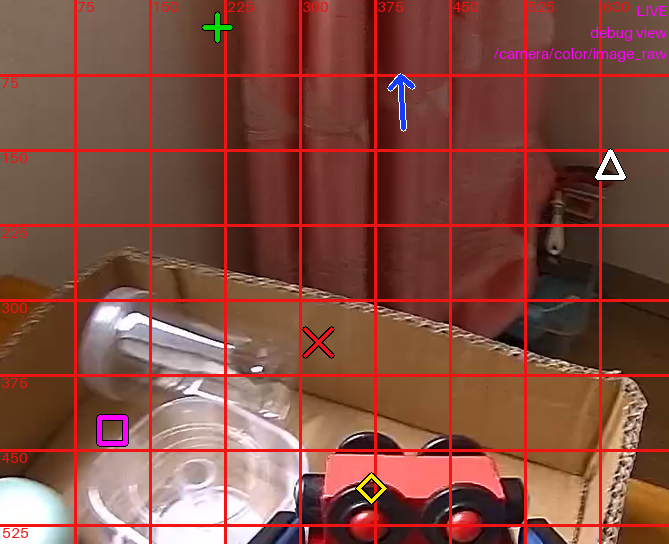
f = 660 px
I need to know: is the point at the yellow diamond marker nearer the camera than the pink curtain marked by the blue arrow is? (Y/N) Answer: Y
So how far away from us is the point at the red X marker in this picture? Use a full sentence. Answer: The camera sees the point at the red X marker at a depth of 29.0 cm.
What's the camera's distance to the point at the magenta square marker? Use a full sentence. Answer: The point at the magenta square marker is at a depth of 29.7 cm.
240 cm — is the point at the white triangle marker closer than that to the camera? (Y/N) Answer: Y
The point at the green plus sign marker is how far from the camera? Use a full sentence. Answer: The point at the green plus sign marker lies at roughly 58.0 cm from the camera.
